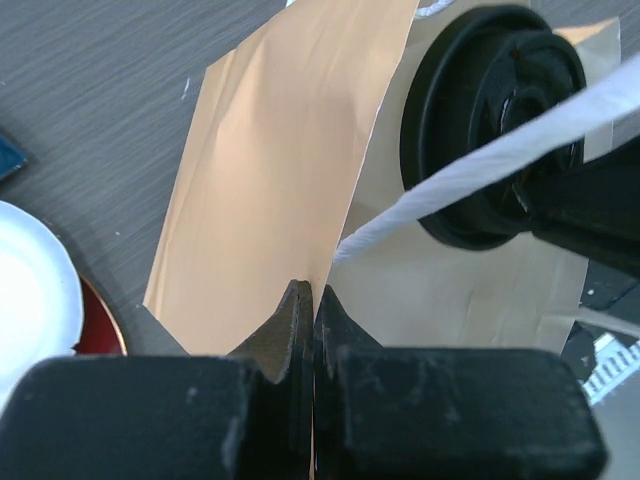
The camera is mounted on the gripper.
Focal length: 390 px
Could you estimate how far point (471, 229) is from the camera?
The z-distance from the camera to point (471, 229) is 0.151m.
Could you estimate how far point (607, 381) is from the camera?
The z-distance from the camera to point (607, 381) is 0.401m.
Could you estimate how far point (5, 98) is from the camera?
The z-distance from the camera to point (5, 98) is 0.380m.
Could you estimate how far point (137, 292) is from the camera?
The z-distance from the camera to point (137, 292) is 0.373m.
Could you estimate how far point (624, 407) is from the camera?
The z-distance from the camera to point (624, 407) is 0.400m.
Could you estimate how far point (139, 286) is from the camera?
The z-distance from the camera to point (139, 286) is 0.373m.
